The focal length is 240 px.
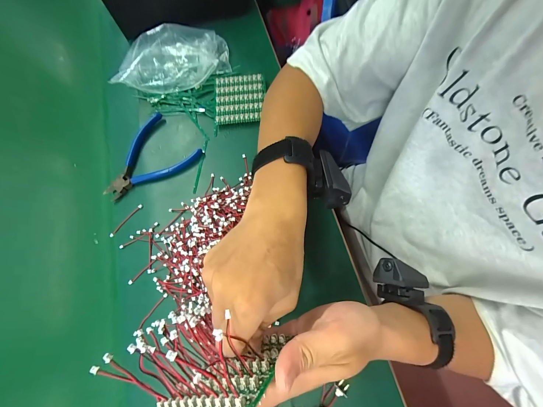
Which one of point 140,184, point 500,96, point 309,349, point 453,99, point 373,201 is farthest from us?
point 373,201

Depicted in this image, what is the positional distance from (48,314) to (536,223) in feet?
3.962

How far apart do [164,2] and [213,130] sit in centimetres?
40.4

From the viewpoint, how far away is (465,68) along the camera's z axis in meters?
0.201

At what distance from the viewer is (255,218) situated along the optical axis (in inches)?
8.26

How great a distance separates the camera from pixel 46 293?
83.9cm

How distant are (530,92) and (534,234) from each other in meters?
0.106

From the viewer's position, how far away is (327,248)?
32.6cm

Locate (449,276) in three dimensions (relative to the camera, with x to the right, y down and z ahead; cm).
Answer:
(24.4, 9.9, 33.4)

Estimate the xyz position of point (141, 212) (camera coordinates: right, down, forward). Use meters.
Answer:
(-0.182, 0.013, 0.344)

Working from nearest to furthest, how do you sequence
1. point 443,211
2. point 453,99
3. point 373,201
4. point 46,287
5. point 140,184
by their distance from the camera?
point 453,99 → point 443,211 → point 140,184 → point 373,201 → point 46,287

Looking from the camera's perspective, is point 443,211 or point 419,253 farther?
point 419,253

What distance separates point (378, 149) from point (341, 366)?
10.94 inches

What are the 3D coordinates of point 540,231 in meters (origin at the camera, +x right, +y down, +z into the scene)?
(0.203, 0.021, 0.185)

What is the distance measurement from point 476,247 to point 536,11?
0.635 feet

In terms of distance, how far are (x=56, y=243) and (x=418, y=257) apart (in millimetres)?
1097

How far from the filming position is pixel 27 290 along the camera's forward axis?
80.4 cm

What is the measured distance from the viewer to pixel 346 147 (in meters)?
0.699

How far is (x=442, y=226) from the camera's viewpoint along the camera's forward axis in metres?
0.286

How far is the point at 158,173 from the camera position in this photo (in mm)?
357

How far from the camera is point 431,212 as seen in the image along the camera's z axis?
0.298m

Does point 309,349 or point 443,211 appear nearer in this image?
point 309,349

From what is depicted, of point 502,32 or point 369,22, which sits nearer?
point 502,32
